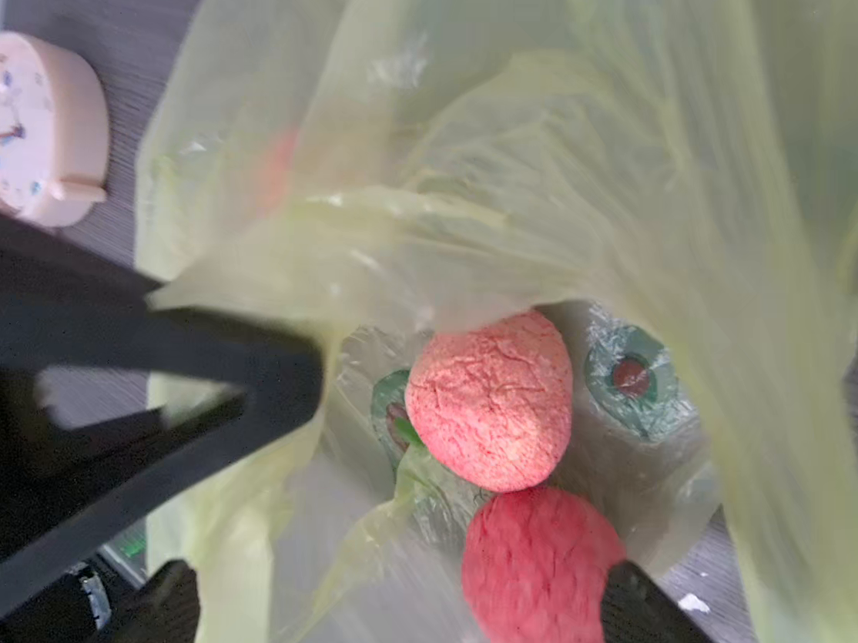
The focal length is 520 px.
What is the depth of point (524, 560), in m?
0.17
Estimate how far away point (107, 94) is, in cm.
36.5
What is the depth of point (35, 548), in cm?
8.6
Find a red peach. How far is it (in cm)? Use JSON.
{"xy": [537, 576], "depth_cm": 16.8}
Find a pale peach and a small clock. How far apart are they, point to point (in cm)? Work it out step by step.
Pale peach: at (491, 402), depth ≈ 17.2 cm
Small clock: at (35, 130), depth ≈ 34.9 cm
Difference in the image plane ≈ 31.2 cm
Depth difference = 34.9 − 17.2 = 17.7 cm
Total distance = √(difference in the image plane² + depth difference²) = √(31.2² + 17.7²) = 35.9 cm
